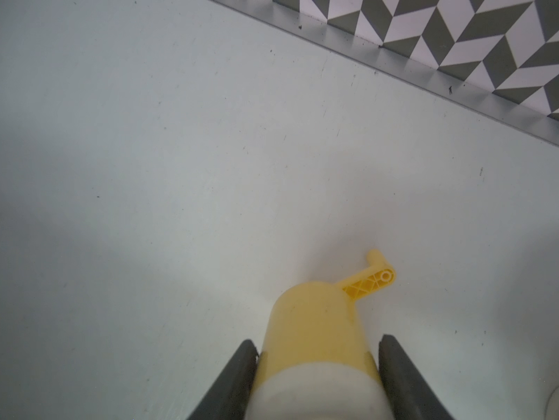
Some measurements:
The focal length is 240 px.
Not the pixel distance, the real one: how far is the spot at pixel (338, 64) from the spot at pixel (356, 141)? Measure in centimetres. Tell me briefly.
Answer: Straight line: 6.9 centimetres.
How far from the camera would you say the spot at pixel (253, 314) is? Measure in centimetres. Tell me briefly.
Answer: Maybe 15.3 centimetres.
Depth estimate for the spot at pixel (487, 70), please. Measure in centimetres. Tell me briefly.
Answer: About 18.9 centimetres from the camera.
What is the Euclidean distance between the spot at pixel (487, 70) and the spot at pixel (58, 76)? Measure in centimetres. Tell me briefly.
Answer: Close to 34.1 centimetres.
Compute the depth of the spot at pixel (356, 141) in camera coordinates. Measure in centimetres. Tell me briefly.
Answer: Close to 18.1 centimetres.
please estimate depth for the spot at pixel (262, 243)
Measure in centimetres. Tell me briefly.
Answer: Roughly 16.2 centimetres from the viewpoint.
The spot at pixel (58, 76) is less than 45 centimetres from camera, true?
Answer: yes
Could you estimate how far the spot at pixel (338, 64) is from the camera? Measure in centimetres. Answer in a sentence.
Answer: It's 20.0 centimetres away.
